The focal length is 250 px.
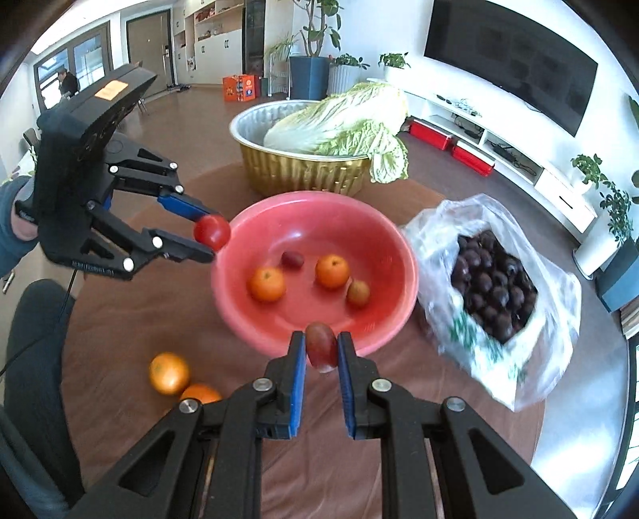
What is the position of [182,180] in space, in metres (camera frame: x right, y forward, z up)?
(-0.823, 1.211, 0.579)

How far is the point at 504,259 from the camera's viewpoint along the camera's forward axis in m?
0.268

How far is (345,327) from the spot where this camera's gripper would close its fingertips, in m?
0.112

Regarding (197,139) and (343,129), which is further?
(197,139)

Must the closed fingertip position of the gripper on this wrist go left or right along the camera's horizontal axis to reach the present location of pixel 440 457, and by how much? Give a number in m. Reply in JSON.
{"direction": "right", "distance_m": 0.034}

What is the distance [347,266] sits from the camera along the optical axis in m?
0.258

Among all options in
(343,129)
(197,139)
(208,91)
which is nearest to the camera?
(343,129)

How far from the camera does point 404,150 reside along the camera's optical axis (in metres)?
0.258

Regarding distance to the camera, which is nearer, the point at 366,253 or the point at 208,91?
the point at 366,253

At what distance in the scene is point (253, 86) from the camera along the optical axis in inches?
81.21

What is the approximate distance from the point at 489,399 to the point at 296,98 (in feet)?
8.980

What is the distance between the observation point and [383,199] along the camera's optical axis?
0.378 m

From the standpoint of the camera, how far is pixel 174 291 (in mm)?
250

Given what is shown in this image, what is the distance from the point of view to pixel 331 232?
29.2cm

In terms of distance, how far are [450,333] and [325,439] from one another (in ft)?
0.486

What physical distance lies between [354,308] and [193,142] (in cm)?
197.3

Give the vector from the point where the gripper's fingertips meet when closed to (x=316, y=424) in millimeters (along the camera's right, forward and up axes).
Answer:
(-5, 60, -93)

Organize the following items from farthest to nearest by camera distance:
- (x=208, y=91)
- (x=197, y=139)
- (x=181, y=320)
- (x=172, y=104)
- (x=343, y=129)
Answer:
(x=208, y=91) → (x=172, y=104) → (x=197, y=139) → (x=343, y=129) → (x=181, y=320)

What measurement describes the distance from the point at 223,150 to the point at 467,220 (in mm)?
1646

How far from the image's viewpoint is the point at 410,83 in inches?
59.76

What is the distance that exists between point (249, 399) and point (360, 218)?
240 millimetres

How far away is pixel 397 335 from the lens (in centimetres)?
24.4

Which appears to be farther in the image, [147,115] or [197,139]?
[147,115]

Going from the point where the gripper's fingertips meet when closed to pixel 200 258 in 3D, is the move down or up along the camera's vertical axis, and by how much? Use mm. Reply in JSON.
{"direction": "up", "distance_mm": 51}

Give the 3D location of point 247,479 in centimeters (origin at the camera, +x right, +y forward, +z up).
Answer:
(-1.6, 3.9, -4.5)

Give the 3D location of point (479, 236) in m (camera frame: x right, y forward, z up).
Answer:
(0.226, 0.291, 0.058)

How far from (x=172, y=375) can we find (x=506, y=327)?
342 mm
